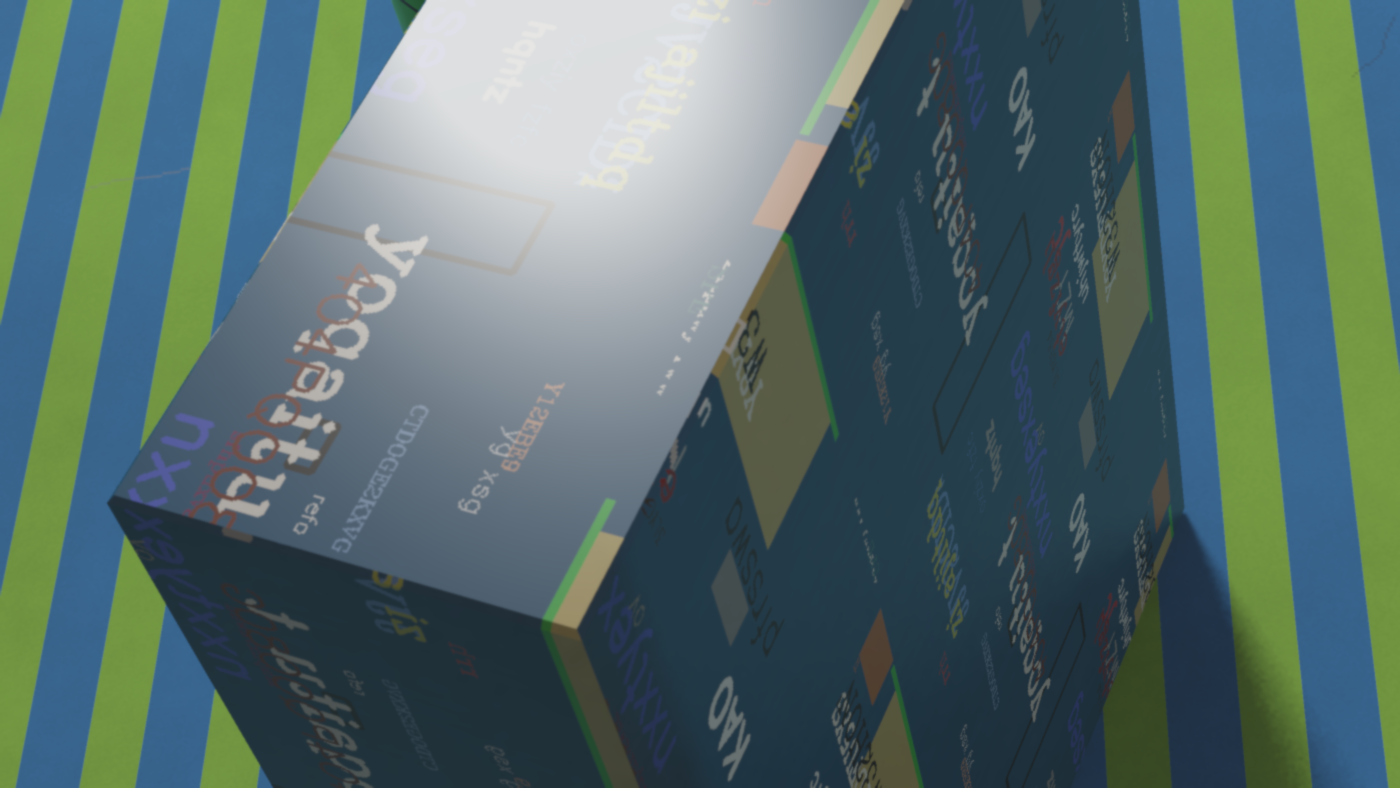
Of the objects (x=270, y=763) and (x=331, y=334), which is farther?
(x=270, y=763)

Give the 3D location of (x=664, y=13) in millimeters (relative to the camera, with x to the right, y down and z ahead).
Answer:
(-4, -46, 362)

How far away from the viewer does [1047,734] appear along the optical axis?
0.495m

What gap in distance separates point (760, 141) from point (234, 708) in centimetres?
9.5

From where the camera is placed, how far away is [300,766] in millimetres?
372

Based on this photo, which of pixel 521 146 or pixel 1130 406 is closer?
pixel 521 146

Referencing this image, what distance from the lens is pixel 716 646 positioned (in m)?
0.346

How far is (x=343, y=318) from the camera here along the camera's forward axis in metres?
0.342

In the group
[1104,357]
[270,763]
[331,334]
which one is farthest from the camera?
[1104,357]

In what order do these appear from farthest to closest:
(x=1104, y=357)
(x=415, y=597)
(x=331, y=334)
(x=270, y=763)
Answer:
(x=1104, y=357)
(x=270, y=763)
(x=331, y=334)
(x=415, y=597)

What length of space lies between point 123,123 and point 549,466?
1.180 feet

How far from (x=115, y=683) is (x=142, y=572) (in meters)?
0.025

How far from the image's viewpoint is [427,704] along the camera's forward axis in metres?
0.340

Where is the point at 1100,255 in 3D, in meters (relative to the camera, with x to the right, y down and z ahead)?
(0.061, -0.021, 0.457)

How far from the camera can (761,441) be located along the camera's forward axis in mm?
344

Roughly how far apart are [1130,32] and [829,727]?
120mm

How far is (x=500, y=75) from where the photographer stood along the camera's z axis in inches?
14.19

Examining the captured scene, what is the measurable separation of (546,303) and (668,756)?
2.09 inches

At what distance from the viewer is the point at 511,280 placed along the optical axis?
0.340m

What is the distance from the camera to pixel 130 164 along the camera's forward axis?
65.1 centimetres

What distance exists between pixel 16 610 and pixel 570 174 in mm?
271

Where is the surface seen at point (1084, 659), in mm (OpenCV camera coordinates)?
(65, 45, 506)
